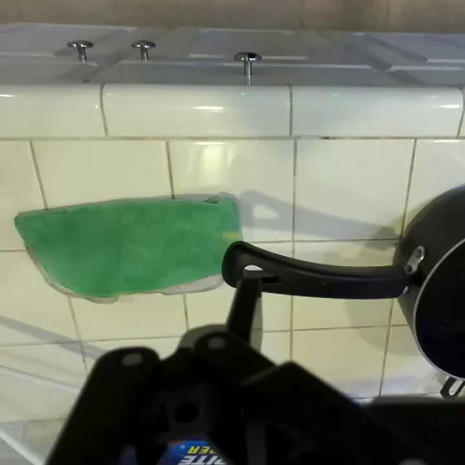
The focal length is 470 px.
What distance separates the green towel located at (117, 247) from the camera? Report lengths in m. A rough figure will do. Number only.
0.44
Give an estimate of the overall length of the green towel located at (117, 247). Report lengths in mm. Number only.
197
